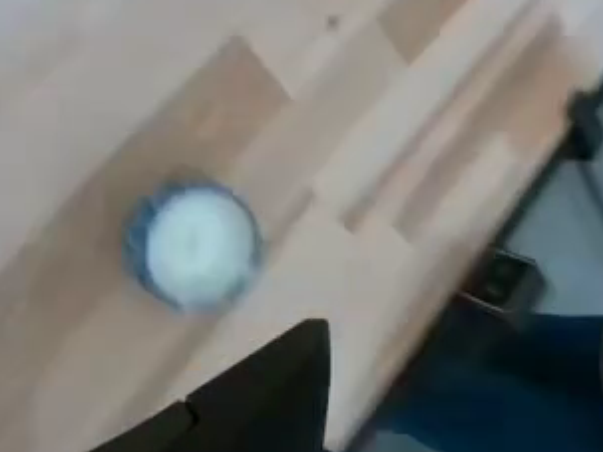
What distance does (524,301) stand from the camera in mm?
407

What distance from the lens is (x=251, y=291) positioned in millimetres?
360

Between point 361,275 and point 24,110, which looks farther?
point 361,275

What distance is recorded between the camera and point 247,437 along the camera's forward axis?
0.069m

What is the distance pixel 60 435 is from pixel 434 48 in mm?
313

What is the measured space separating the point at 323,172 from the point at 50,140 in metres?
0.147

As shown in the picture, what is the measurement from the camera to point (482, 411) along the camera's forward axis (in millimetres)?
795

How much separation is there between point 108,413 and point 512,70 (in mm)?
358

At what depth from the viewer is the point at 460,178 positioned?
0.455m

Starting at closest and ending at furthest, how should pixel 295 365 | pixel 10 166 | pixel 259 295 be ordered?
pixel 295 365
pixel 10 166
pixel 259 295

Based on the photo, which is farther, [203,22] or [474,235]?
[474,235]

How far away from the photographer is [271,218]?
1.197ft

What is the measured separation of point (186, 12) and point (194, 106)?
0.044m

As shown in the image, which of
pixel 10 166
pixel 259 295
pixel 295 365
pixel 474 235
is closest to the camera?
pixel 295 365

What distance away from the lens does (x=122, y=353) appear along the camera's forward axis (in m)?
0.321

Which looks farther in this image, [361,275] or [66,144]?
[361,275]

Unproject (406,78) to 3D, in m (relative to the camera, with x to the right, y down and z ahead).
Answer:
(0.069, -0.096, 0.415)

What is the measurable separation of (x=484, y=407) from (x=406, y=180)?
48.6 centimetres

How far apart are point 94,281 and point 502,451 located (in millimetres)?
603

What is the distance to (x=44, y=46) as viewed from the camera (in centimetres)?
29.1

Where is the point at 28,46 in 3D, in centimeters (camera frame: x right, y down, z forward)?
(-11.0, -7.3, 28.7)

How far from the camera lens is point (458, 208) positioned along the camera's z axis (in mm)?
455

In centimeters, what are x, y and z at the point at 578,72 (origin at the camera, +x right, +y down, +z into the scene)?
(22.5, -12.5, 49.7)
